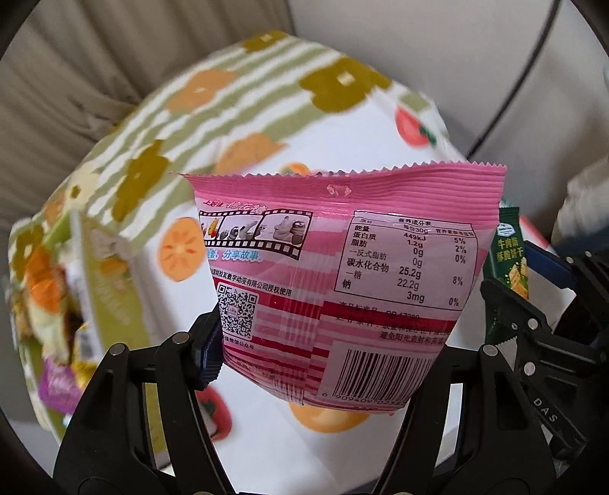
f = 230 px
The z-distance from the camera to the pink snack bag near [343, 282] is 2.5 in.
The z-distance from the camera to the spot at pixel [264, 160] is 20.9 in.
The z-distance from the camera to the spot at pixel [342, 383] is 2.4 in.
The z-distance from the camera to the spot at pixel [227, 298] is 2.8 in.
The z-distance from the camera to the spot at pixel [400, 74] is 26.3 in.
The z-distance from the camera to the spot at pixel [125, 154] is 26.2 in.
